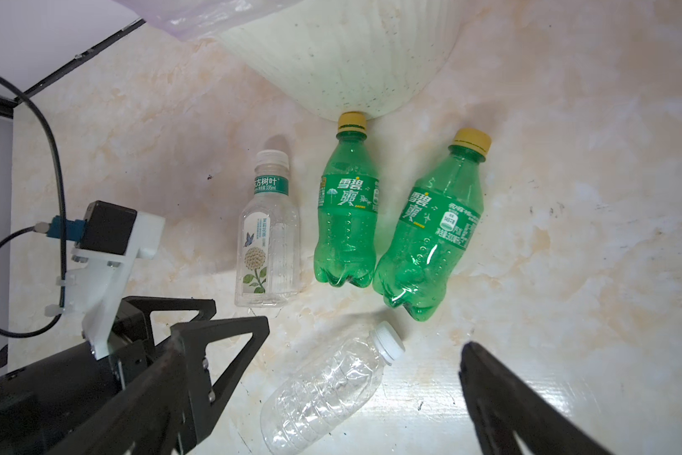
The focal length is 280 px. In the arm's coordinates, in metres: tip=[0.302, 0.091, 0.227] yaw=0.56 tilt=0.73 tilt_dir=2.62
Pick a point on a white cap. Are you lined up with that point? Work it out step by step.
White cap: at (389, 345)
Spot straight below the gripper: (394, 291)
Error right in the picture ≈ -0.011 m
Error up in the picture ≈ -0.049 m
Picture right, in the arm's axes = (cos(yaw), sin(yaw)) = (cos(0.56), sin(0.56)) = (0.847, 0.531)
Picture up, in the arm's axes = (-sin(yaw), cos(yaw)) = (-0.531, 0.847)
Move = error right × picture right + error up × picture up = -0.011 × (0.847, 0.531) + (-0.049) × (-0.531, 0.847) = (0.017, -0.047) m
Goal = tip + move = (0.302, 0.091) + (0.017, -0.047) = (0.319, 0.044) m
Distance to move = √(0.017² + (-0.047)²) = 0.050 m
Lined up (within 0.02 m)? 0.050 ≥ 0.02, so no
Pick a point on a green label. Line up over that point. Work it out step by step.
Green label: at (442, 216)
Spot straight below the gripper: (394, 291)
Error right in the picture ≈ 0.042 m
Error up in the picture ≈ 0.058 m
Picture right, in the arm's axes = (cos(yaw), sin(yaw)) = (cos(0.56), sin(0.56)) = (0.847, 0.531)
Picture up, in the arm's axes = (-sin(yaw), cos(yaw)) = (-0.531, 0.847)
Move = error right × picture right + error up × picture up = 0.042 × (0.847, 0.531) + 0.058 × (-0.531, 0.847) = (0.005, 0.071) m
Goal = tip + move = (0.302, 0.091) + (0.005, 0.071) = (0.307, 0.162) m
Distance to move = √(0.005² + 0.071²) = 0.071 m
Lined up already (within 0.02 m)? 0.071 ≥ 0.02, so no
